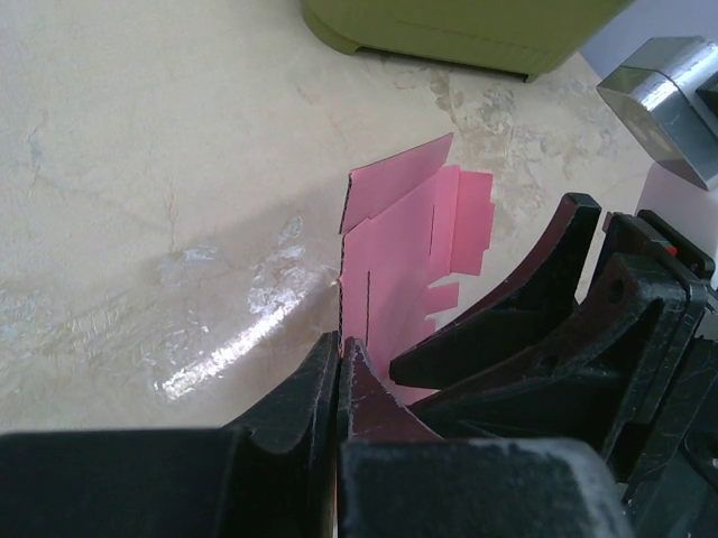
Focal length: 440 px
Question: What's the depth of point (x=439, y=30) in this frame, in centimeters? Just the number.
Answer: 43

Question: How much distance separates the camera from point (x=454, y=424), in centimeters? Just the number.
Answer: 17

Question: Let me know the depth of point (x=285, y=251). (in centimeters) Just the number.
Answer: 35

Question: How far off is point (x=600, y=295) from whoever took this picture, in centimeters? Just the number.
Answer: 13

